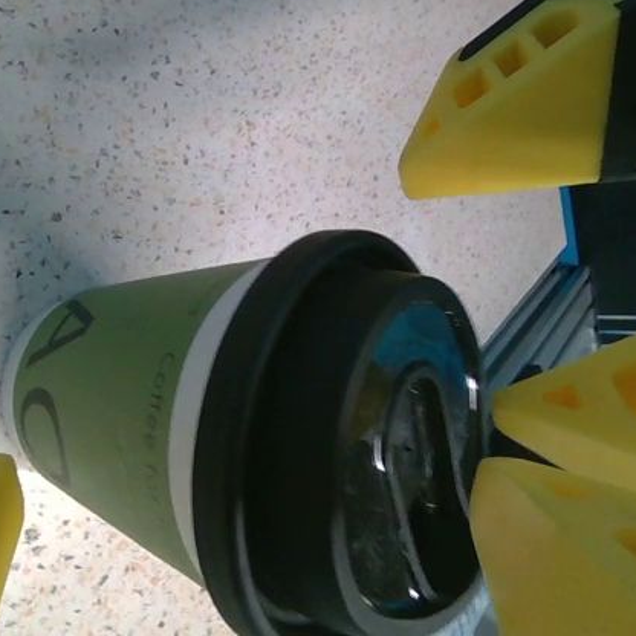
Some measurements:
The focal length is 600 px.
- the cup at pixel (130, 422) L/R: Left.
